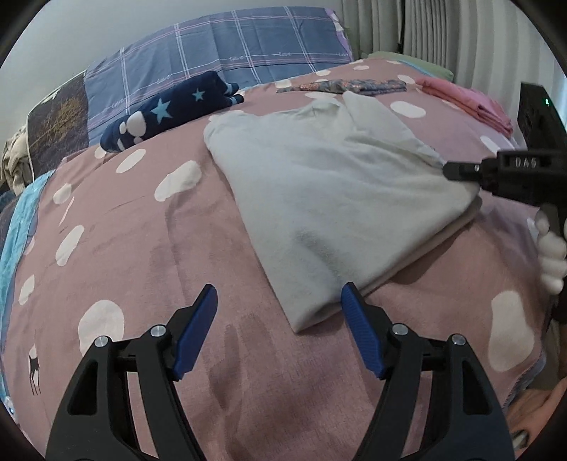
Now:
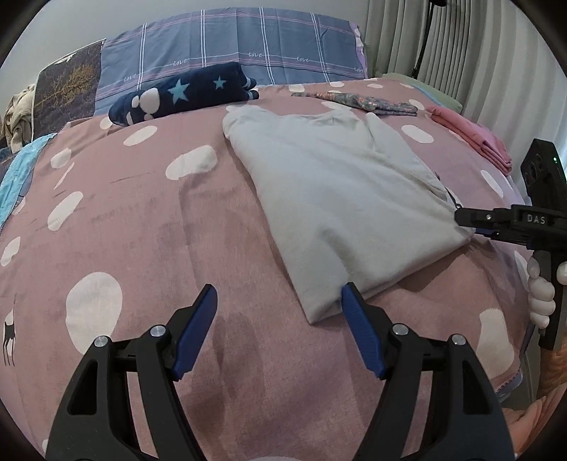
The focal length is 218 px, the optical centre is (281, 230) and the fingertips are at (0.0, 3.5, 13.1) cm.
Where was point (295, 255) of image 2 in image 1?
[272, 263]
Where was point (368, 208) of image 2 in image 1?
[354, 196]
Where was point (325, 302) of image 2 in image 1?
[308, 309]
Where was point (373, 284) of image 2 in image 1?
[365, 282]
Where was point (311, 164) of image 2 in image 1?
[292, 161]
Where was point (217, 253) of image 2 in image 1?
[203, 269]
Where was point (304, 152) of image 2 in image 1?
[284, 149]
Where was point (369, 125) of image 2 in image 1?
[348, 107]
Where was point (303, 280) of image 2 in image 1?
[285, 288]
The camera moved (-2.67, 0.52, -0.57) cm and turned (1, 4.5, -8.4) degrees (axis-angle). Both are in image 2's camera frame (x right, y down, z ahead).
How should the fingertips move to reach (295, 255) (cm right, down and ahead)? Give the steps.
Same point in image 1: (272, 263)
Lens distortion: small
Corrected for the turn = (272, 263) rotated by (-1, -4.5, 8.4) degrees = (250, 264)
Parallax in x = 250 - 295 = -45 px
Pixels from centre = 250 - 281 = -31 px
Depth = (focal length × move right - pixels from centre × move ahead) / parallax = (218 × (-2.67) - (-31) × (-0.57)) / (-45) = (-582.06 - 17.67) / (-45) = -599.73 / (-45) = 13.3 cm
Right of the camera = (x - centre x) × depth / focal length = (295 - 281) × 13.3 / 218 = 0.9 cm
Down from the camera = (y - centre y) × depth / focal length = (255 - 230) × 13.3 / 218 = 1.5 cm
Offset = (right, down, depth) - fingertips = (0.9, 1.5, 13.3) - (0.0, 3.5, 13.1) = (0.9, -2.0, 0.2) cm
Would closing now pinch that exact spot? no
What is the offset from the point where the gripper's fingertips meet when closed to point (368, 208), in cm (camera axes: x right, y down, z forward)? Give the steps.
Same point in image 1: (354, 196)
Lens distortion: too large to triangulate
Depth ≈ 16.0 cm
Right of the camera ≈ 6.8 cm
Down from the camera ≈ -1.7 cm
Offset = (right, down, depth) - fingertips = (6.8, -1.7, 16.0) - (0.0, 3.5, 13.1) = (6.8, -5.2, 2.9) cm
Would closing now pinch that exact spot? no
